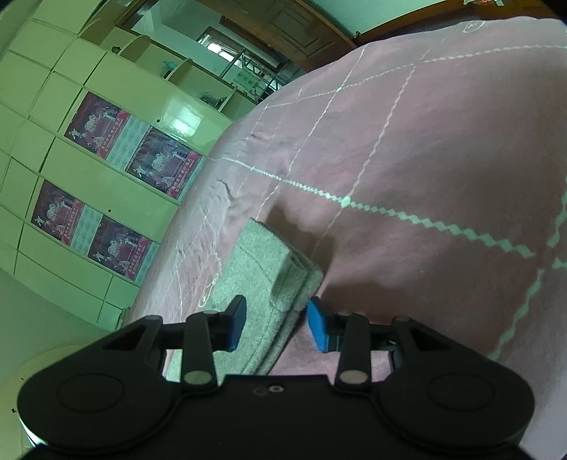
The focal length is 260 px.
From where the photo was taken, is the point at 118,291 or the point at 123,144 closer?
the point at 123,144

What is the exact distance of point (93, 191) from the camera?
160.2 cm

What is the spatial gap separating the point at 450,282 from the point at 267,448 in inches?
4.30

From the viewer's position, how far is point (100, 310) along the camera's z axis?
6.084 ft

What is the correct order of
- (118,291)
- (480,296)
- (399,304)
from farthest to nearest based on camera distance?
(118,291) > (399,304) > (480,296)

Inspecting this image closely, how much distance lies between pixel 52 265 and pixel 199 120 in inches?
66.66

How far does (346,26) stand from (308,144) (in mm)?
2202

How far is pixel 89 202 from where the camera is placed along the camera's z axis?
1.615 m

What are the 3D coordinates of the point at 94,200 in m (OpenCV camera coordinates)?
(-1.384, -0.314, 1.624)

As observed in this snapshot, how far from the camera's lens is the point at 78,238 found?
164.3 centimetres

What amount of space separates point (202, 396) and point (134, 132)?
2.037 meters

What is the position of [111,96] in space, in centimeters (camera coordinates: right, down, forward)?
(-122.1, -106.4, 144.0)

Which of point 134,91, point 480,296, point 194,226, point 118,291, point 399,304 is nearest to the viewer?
point 480,296

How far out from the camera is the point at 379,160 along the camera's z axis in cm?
18.1

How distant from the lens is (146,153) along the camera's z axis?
168.4cm

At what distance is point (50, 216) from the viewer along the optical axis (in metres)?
1.499

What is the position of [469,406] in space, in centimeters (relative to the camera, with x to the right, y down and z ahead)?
(4.2, 3.7, 3.9)

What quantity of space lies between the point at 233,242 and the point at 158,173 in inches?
67.94

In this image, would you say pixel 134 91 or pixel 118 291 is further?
pixel 118 291

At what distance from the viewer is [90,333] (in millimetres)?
1732

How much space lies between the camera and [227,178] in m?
0.528

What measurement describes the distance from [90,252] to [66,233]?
0.271 metres
